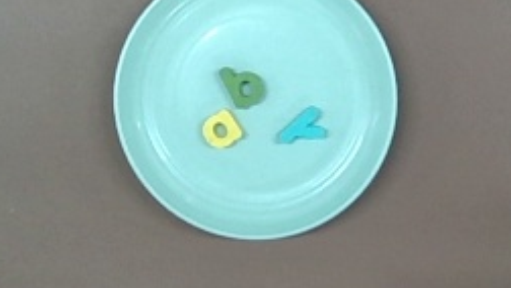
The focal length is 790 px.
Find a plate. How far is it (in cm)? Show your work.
Position in the image: (307, 82)
Edges: (114, 99), (396, 99)
Size in the image = 396 - 114 = 282 px
Actual size: about 19.9 cm
Distance = focal length * actual size / size in the image = 790 * 19.9 / 282 = 55.7 cm
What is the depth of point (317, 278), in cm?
59.3
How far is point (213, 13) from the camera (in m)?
0.56
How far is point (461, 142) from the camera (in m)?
0.58
